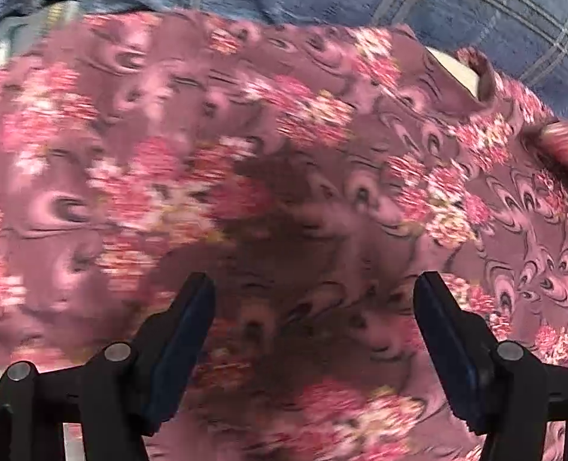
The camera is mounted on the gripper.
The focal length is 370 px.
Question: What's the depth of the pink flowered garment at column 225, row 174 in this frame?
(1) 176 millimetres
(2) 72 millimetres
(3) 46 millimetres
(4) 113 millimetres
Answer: 1

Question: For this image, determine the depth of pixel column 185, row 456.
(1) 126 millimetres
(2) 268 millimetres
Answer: 1

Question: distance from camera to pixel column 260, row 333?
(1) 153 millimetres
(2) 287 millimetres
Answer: 1

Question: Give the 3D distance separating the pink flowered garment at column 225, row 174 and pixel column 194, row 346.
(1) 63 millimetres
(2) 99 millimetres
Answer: 2

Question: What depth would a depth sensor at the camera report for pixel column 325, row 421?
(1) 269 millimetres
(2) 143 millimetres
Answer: 2

